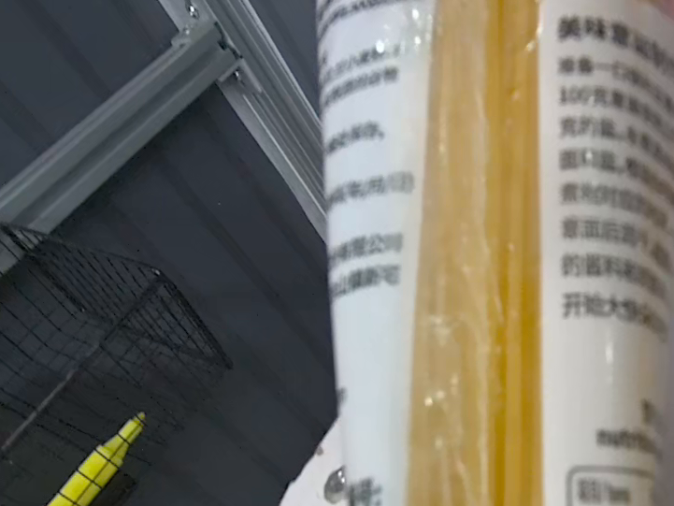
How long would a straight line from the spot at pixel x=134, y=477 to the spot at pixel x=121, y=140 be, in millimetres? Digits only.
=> 251
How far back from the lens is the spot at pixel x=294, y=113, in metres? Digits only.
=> 0.650
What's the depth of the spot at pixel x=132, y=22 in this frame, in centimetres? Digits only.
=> 58.4
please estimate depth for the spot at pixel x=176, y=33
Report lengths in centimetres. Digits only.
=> 60.8
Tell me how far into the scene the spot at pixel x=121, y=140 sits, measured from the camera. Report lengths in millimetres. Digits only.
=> 553
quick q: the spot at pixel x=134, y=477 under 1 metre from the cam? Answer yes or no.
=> Yes.
